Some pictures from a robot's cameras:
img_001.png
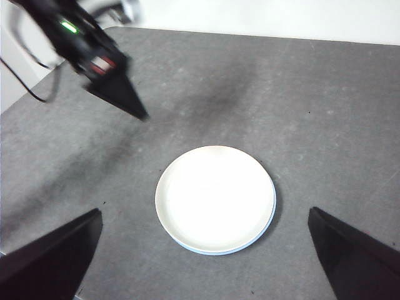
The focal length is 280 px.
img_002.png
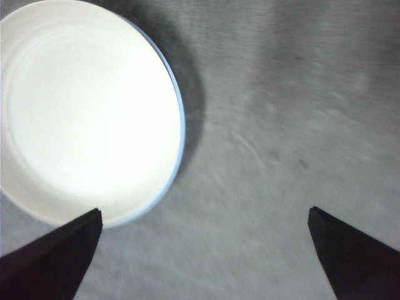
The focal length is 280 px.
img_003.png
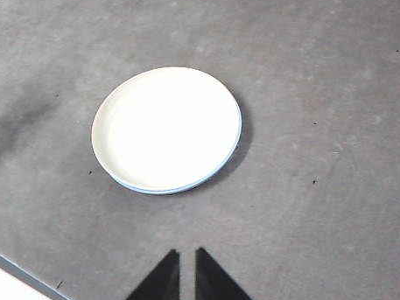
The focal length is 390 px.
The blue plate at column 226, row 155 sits 501 mm from the camera.
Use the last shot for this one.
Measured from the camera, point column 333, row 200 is 459 mm away.
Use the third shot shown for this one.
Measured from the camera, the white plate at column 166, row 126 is 548 mm away.
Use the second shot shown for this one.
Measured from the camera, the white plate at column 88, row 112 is 265 mm away.
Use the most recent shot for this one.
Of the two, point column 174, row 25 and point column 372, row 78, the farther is point column 174, row 25.
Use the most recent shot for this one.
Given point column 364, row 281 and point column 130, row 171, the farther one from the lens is point column 130, row 171.
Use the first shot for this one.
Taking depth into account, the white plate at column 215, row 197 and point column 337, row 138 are 265 mm apart.
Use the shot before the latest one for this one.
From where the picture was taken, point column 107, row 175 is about 272 mm away.
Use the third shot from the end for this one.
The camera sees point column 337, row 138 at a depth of 552 mm.
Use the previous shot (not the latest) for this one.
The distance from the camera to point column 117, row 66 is 246 mm.
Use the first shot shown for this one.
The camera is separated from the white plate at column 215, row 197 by 507 mm.
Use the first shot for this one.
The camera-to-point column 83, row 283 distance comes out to 451 mm.
